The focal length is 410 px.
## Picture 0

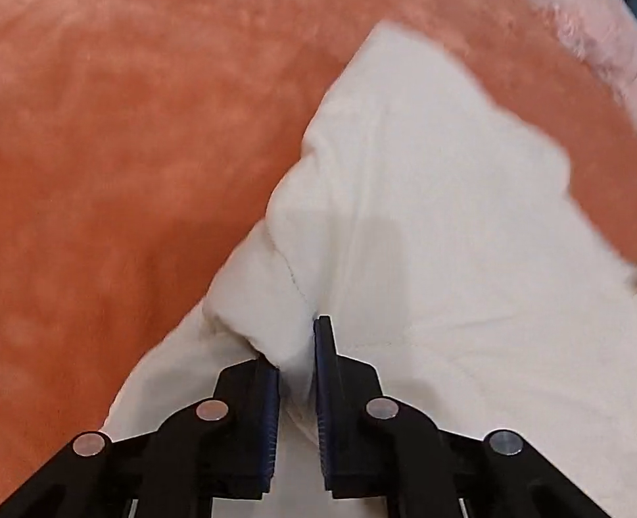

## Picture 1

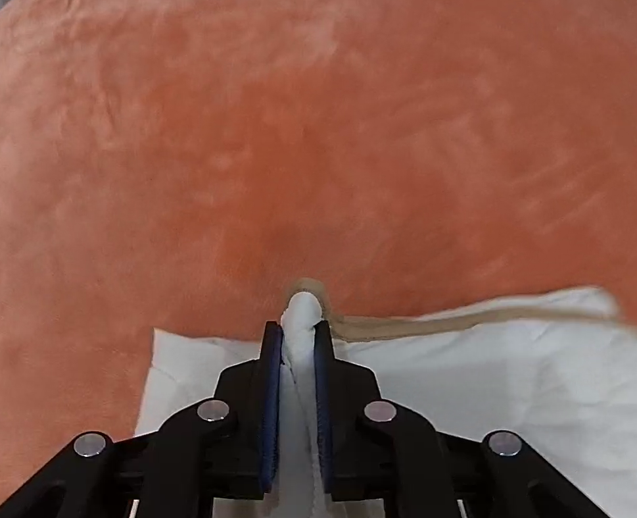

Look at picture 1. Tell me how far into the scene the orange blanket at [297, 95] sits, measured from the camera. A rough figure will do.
223 millimetres

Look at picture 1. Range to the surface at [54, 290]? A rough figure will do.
151 millimetres

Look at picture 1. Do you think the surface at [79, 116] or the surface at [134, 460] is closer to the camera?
the surface at [134, 460]

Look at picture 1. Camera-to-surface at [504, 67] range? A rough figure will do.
280 millimetres

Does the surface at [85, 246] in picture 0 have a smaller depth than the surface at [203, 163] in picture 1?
yes

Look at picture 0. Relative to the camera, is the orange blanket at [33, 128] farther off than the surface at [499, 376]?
no

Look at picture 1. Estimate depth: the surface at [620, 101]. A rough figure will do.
301 millimetres

